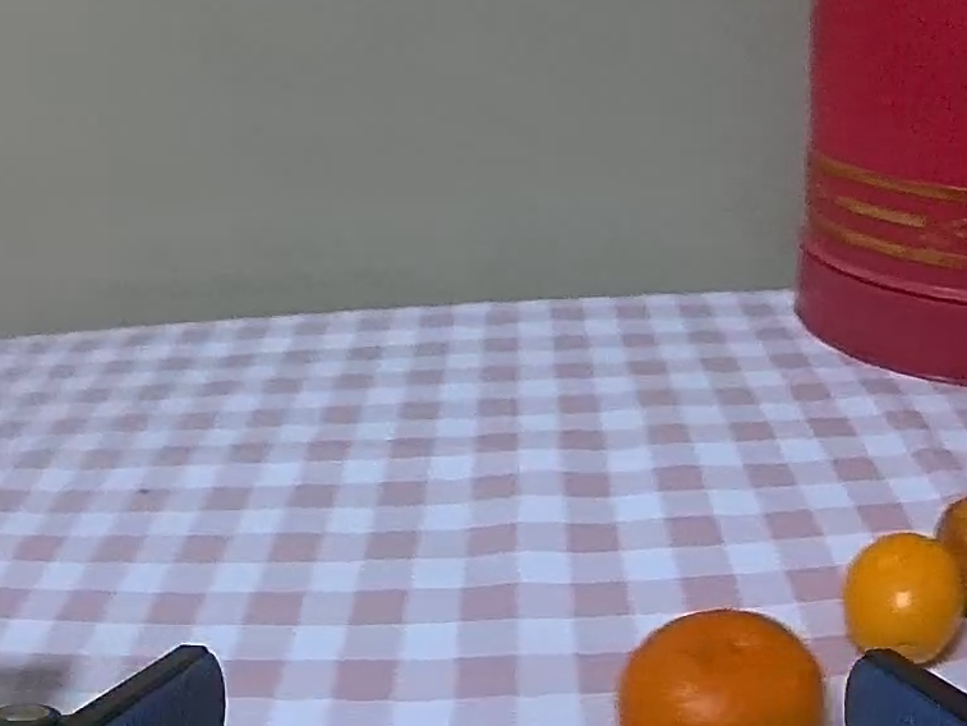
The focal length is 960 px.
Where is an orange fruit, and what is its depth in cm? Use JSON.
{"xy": [718, 699], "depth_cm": 17.0}
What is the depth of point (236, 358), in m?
0.413
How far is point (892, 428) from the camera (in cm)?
32.4
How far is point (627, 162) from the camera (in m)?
0.460
